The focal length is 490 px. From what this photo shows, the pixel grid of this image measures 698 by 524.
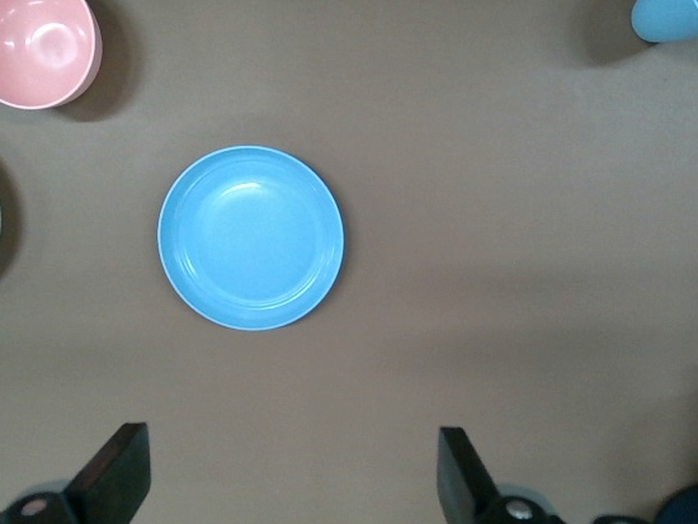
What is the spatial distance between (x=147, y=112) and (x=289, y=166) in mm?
165

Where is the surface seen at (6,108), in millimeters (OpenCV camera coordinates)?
(-371, -167, 514)

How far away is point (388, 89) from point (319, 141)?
0.091 m

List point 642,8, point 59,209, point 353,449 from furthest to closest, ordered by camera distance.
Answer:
point 353,449
point 59,209
point 642,8

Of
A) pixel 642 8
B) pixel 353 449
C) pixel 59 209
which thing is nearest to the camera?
pixel 642 8

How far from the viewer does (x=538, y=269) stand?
552 mm

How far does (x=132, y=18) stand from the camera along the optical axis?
0.500 metres

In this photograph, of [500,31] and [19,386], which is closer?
[500,31]

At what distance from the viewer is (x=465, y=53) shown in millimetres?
513

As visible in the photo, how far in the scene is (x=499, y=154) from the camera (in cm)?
53.1

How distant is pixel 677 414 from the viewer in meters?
0.584

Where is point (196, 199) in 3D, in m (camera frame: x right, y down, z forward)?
(-0.165, -0.067, 0.523)

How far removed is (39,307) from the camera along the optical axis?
1.807ft

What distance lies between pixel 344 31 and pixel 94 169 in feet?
1.011

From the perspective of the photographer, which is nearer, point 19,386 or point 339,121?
point 339,121

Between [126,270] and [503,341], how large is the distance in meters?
0.435

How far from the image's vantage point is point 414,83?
517mm

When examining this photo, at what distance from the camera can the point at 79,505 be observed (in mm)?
110

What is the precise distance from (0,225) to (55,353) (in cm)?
15.8

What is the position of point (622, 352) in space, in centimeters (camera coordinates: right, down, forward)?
(31.2, 10.3, 57.0)

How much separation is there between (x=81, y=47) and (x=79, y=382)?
375mm

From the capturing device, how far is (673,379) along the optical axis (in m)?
0.576
